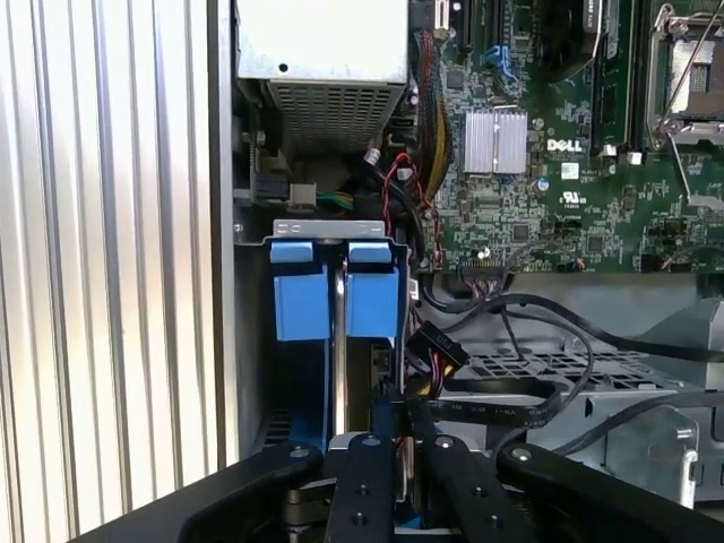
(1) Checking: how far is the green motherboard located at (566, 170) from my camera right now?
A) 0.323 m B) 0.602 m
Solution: A) 0.323 m
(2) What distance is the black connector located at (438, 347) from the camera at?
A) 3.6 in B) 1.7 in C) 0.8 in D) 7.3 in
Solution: D) 7.3 in
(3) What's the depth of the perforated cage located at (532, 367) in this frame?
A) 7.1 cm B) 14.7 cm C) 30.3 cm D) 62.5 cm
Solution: C) 30.3 cm
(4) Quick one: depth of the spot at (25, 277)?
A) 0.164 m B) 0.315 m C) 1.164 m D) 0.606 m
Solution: B) 0.315 m
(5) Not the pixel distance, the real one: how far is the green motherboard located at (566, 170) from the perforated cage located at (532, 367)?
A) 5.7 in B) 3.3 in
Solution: A) 5.7 in
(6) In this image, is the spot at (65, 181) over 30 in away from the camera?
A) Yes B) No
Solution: B) No
